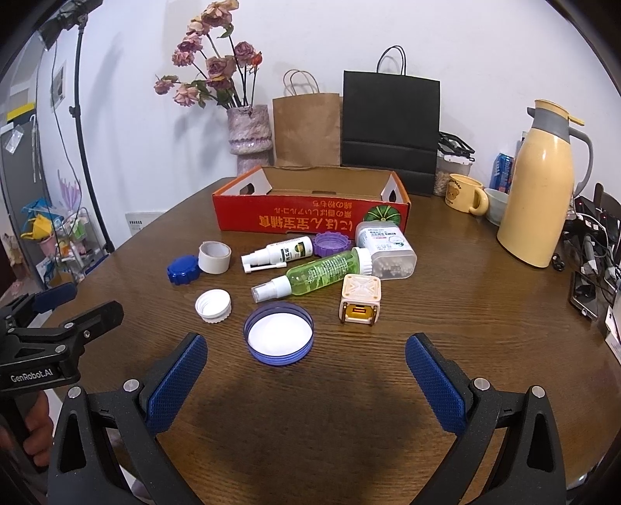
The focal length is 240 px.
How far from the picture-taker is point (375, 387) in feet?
0.580

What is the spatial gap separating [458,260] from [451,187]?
0.275 meters

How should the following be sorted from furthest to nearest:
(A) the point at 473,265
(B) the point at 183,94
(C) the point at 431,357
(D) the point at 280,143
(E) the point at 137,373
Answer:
1. (D) the point at 280,143
2. (B) the point at 183,94
3. (A) the point at 473,265
4. (E) the point at 137,373
5. (C) the point at 431,357

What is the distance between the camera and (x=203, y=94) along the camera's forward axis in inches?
19.92

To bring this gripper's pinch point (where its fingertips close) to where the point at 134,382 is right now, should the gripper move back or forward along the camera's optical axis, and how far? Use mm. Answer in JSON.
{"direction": "back", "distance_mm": 68}

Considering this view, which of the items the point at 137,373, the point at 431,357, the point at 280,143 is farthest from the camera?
the point at 280,143

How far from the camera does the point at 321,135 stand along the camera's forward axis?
0.595 m

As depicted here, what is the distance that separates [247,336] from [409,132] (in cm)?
58.0

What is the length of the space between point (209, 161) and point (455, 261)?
2.772ft

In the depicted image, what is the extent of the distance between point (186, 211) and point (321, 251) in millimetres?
388

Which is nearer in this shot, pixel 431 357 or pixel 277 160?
pixel 431 357

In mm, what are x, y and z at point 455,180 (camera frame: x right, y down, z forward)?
(359, -201, 470)

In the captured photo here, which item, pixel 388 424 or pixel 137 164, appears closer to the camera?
pixel 388 424

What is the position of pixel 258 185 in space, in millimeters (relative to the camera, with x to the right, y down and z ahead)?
(-114, -182, 530)

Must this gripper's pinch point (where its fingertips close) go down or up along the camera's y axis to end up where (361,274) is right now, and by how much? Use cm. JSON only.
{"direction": "up", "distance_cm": 2.4}

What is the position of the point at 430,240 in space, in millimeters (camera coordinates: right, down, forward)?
(213, -40, 372)

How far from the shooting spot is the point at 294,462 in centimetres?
12.7

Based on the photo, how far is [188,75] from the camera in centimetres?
59.0

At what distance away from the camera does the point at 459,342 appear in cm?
20.2

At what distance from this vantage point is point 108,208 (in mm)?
1068

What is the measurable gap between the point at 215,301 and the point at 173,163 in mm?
860

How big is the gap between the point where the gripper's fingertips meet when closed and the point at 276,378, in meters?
0.091

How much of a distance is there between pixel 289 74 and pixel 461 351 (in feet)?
2.567

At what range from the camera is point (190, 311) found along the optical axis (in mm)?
255

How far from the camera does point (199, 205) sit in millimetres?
551

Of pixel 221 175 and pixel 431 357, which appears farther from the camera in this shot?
pixel 221 175

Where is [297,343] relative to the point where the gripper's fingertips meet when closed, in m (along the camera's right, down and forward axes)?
(-0.010, 0.039, 0.087)
